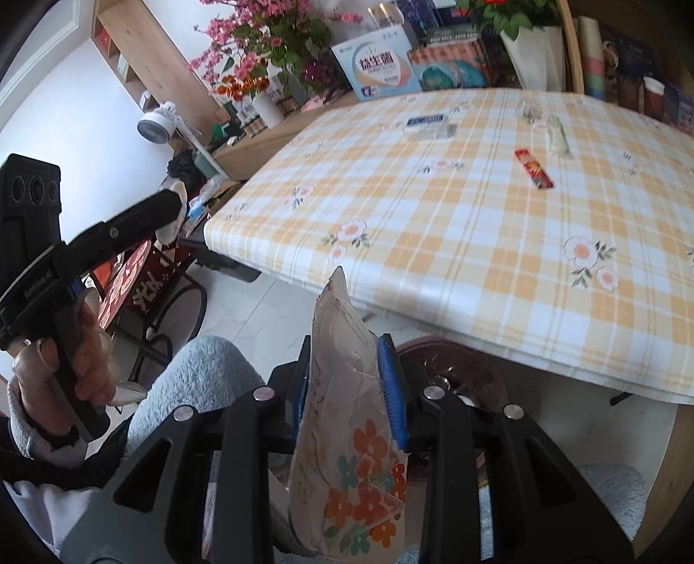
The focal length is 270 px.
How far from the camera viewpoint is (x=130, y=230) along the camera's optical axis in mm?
100

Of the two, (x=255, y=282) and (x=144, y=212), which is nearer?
(x=144, y=212)

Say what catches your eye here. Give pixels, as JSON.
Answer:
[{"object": "flat flowered pouch", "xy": [347, 434]}]

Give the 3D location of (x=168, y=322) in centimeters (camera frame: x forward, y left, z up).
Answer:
(142.1, 115.6, -28.3)

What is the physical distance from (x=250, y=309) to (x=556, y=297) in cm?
112.7

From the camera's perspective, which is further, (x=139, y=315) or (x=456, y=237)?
(x=139, y=315)

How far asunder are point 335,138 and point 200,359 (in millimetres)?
535

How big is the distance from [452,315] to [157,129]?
180.6 cm

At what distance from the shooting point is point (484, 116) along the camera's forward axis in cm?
37.9

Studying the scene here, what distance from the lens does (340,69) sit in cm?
87.4

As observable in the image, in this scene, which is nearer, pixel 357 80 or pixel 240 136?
pixel 357 80

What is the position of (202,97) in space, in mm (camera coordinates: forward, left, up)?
(1467, 1111, 1380)

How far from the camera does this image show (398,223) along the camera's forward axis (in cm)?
30.7

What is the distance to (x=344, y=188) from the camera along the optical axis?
40.3 cm

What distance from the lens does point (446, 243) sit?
0.849 feet

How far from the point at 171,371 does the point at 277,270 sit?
0.233 metres

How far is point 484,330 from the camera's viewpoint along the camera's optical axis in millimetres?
204

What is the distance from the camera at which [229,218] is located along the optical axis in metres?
0.548
